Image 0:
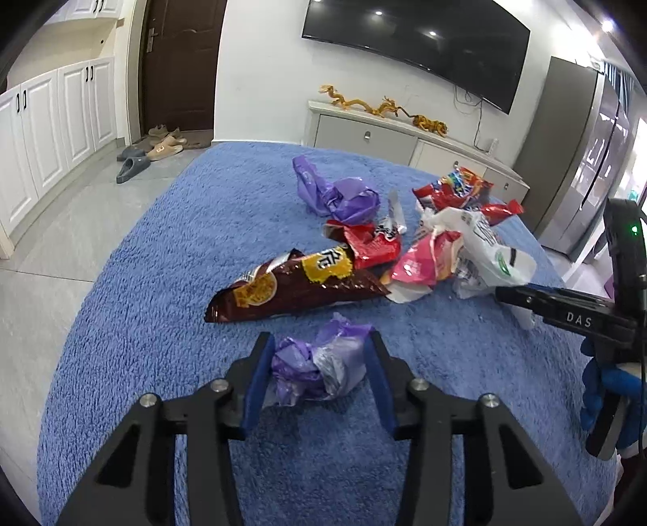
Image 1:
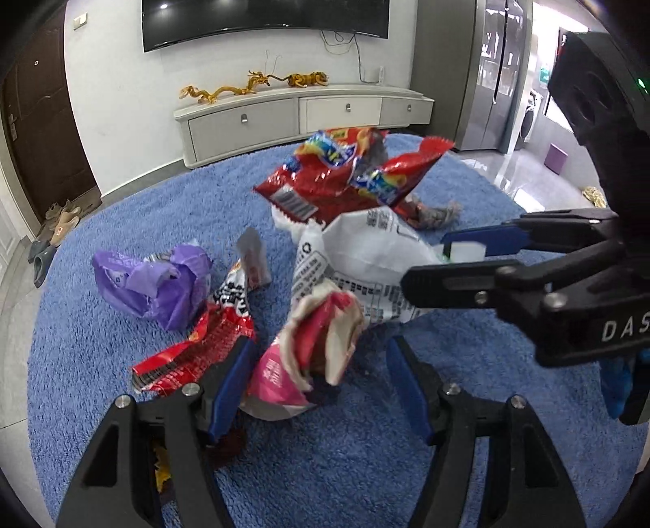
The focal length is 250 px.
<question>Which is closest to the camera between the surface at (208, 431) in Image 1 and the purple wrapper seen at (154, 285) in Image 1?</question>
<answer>surface at (208, 431) in Image 1</answer>
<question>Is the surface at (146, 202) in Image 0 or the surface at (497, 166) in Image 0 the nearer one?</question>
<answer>surface at (146, 202) in Image 0</answer>
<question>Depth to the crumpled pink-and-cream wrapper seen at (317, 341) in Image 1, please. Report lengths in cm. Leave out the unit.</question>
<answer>10.3</answer>
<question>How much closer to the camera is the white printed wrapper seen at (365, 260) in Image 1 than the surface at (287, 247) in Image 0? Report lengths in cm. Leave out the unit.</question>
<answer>8.2</answer>
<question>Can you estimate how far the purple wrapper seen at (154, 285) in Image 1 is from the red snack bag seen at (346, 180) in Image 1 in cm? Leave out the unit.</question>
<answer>10.9</answer>
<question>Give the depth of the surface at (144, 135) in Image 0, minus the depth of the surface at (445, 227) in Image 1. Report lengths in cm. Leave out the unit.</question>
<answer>142.5</answer>
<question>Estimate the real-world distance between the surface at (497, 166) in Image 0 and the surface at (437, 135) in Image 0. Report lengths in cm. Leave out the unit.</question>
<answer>53.3</answer>
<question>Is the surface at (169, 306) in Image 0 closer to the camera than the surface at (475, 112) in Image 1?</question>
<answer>Yes.</answer>
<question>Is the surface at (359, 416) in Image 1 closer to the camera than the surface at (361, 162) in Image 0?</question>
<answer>Yes.</answer>
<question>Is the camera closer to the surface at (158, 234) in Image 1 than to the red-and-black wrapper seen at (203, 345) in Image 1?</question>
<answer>No.</answer>
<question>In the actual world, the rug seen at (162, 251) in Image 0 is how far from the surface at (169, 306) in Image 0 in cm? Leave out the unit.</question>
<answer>5.6</answer>
